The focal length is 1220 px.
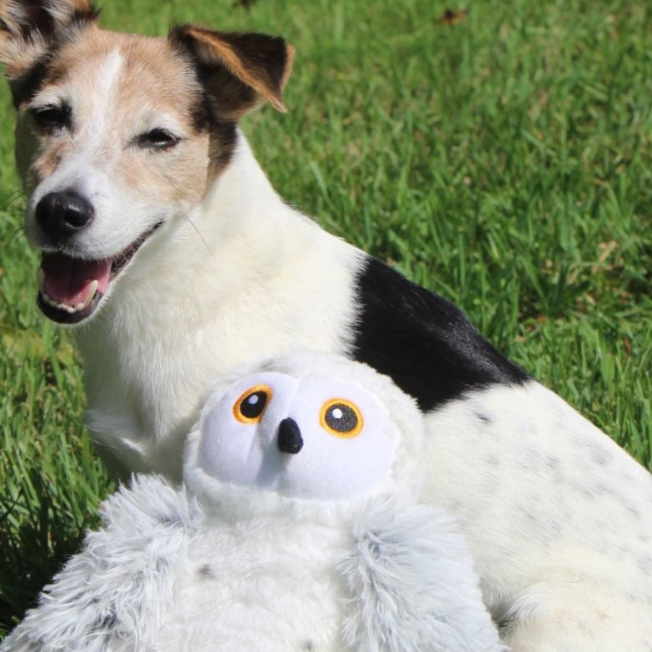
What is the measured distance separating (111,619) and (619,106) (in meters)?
3.96

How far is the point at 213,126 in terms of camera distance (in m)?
3.03

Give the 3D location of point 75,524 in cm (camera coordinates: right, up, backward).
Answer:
(-67, -53, -325)

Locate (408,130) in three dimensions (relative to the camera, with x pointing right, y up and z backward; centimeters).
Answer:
(36, 86, -539)

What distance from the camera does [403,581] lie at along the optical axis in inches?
83.9

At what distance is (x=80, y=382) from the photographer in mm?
4009

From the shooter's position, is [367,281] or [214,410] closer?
[214,410]

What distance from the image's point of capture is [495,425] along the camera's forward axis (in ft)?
9.01

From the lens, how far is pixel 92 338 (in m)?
2.94

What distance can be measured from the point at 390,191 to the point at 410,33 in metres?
2.04

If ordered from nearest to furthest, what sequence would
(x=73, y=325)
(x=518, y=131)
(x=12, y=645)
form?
(x=12, y=645) → (x=73, y=325) → (x=518, y=131)

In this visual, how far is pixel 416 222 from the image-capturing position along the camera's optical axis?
15.1 ft

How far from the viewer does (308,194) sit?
496 centimetres

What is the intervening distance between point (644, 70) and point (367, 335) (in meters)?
3.50

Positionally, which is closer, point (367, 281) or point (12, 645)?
point (12, 645)

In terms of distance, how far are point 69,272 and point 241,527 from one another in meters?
0.85

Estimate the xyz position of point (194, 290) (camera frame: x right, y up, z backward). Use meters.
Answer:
(-0.30, 0.08, -2.83)

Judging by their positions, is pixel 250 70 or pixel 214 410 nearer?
pixel 214 410

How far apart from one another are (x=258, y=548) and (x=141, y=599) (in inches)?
9.0

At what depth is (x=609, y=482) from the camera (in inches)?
107

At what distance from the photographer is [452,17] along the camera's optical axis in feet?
22.2

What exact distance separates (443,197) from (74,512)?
2.13m

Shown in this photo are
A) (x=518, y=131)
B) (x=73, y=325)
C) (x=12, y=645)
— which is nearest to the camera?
(x=12, y=645)
